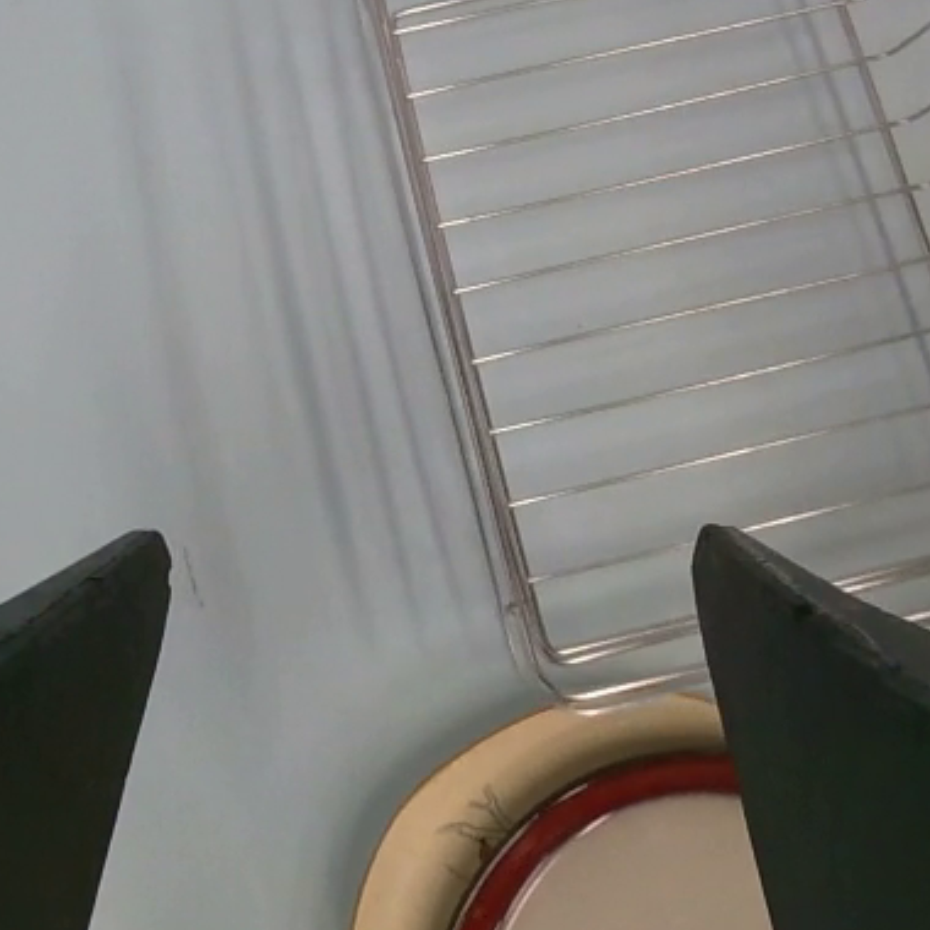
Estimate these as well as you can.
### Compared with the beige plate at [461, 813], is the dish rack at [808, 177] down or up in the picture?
up

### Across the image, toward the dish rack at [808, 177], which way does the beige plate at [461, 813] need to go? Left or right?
right

